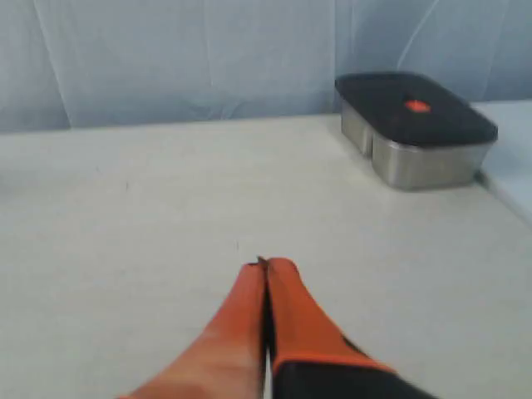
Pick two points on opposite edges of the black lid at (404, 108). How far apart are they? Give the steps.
Actual size ≈ 18.8 cm
Opposite edges: (345, 99), (489, 121)
Size in the image = √((489 - 345)² + (121 - 99)²) = 146 px
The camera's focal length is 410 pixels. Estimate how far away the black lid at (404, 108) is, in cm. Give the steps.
Depth = focal length × actual size / size in the image = 410 × 18.8 / 146 = 52.8 cm
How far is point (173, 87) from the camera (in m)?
0.695
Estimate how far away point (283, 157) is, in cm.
58.5
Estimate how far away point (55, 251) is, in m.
0.414
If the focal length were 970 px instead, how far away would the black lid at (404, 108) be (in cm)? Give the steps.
Depth = focal length × actual size / size in the image = 970 × 18.8 / 146 = 124.9 cm
